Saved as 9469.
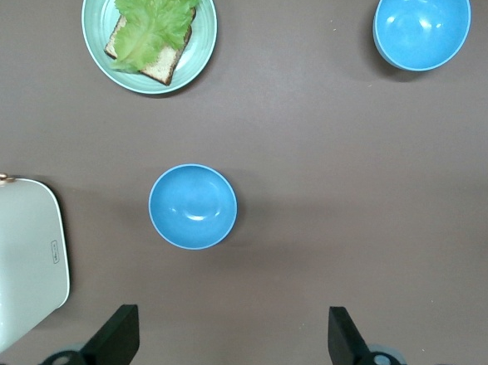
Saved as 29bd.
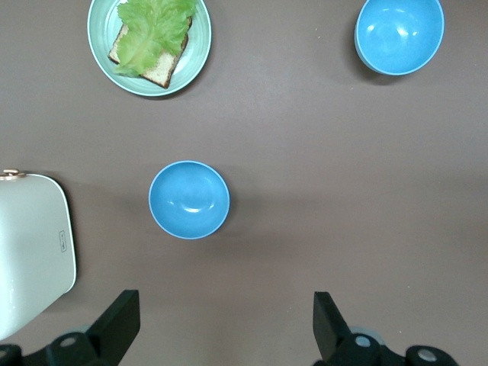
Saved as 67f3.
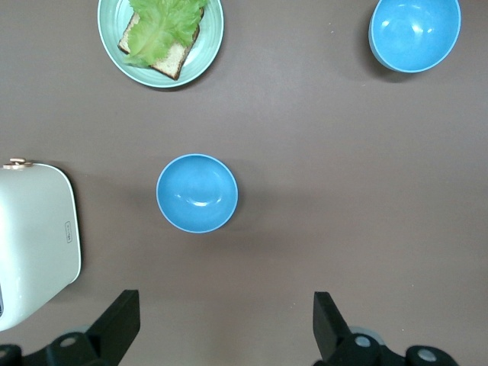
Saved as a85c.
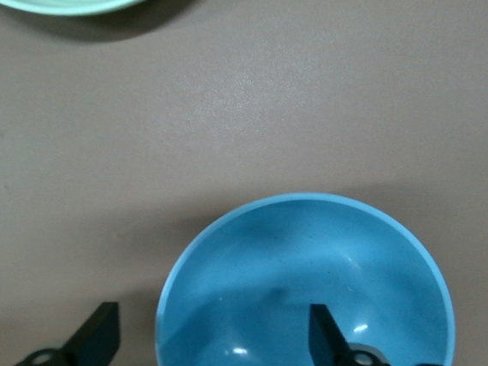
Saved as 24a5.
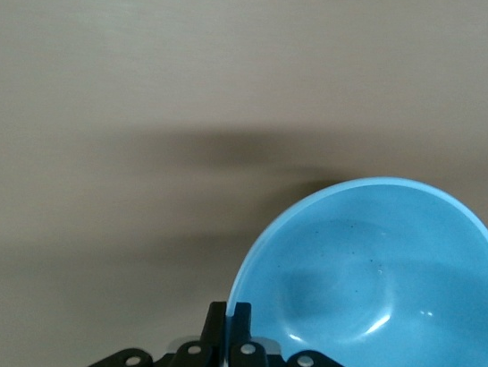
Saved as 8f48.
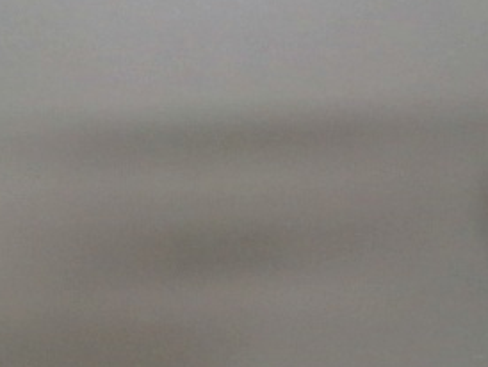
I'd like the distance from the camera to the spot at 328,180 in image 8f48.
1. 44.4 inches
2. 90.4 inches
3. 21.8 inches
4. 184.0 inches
3
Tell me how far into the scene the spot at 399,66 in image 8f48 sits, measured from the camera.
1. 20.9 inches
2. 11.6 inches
1
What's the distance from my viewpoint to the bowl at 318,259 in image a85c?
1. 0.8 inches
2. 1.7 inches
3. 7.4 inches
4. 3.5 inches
3
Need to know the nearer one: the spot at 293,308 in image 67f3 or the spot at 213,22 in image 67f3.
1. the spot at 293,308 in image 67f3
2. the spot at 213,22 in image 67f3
2
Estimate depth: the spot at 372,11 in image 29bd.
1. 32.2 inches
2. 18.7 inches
2
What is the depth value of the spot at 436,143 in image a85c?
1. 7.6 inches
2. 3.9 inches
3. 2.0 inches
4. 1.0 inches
1
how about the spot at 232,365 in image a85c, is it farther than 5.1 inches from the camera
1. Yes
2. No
1
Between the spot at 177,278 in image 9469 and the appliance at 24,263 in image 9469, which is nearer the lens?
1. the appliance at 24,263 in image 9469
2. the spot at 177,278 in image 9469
1
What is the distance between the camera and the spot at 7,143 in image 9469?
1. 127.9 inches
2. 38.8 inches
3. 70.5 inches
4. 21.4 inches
4
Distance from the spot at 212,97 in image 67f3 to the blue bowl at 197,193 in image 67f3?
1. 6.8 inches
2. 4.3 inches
1
